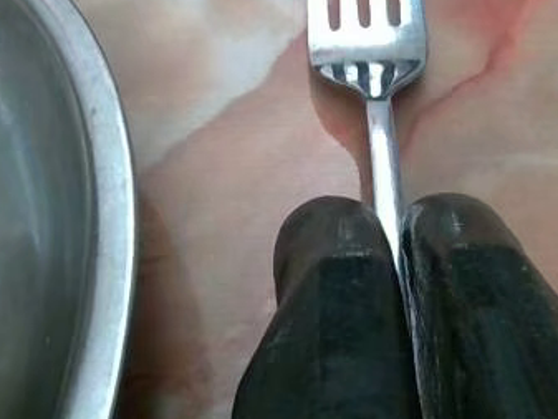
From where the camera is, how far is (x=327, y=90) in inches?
5.24

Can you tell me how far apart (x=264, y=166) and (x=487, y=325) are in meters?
0.067

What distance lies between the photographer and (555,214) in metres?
0.114

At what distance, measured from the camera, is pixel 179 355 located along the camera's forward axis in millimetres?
102

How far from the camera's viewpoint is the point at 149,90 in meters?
0.136

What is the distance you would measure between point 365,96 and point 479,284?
0.066 meters

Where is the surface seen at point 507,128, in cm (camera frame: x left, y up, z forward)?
(-4.3, 1.6, 12.5)

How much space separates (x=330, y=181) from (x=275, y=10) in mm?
50

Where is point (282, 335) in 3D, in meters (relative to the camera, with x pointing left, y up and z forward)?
(0.000, -0.013, 0.071)

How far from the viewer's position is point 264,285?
10.8 centimetres

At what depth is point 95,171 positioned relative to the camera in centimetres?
8.8

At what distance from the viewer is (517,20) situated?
0.142 meters

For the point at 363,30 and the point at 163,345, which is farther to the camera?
the point at 363,30

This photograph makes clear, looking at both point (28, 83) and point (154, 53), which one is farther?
point (154, 53)

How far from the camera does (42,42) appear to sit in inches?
4.13

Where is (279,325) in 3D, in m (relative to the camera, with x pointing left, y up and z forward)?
(0.000, -0.013, 0.073)

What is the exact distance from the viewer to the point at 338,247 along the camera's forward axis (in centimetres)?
8.4

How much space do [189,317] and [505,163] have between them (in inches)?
2.49

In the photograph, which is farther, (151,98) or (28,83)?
(151,98)

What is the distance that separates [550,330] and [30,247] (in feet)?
0.259

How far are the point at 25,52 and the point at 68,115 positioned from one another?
20mm
